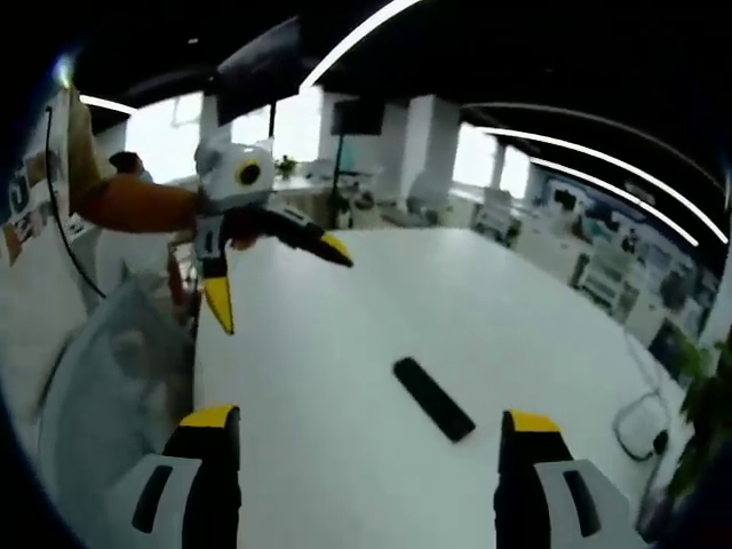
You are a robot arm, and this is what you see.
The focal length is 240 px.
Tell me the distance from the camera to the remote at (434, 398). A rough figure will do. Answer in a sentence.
Along the camera's viewing axis, the remote at (434, 398) is 30 cm out.

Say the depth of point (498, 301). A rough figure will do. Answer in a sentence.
Measured from the camera, point (498, 301) is 57 cm away.

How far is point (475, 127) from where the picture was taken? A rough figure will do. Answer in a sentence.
Point (475, 127) sits 326 cm from the camera.

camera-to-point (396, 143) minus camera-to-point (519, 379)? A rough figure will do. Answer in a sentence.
The difference in camera distance, point (396, 143) minus point (519, 379), is 308 cm.

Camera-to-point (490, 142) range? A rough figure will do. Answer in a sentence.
Judging by eye, point (490, 142) is 346 cm from the camera.

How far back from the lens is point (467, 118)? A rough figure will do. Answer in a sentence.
Point (467, 118) has a depth from the camera of 316 cm.

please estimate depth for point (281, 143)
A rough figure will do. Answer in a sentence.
Looking through the camera, point (281, 143) is about 283 cm away.

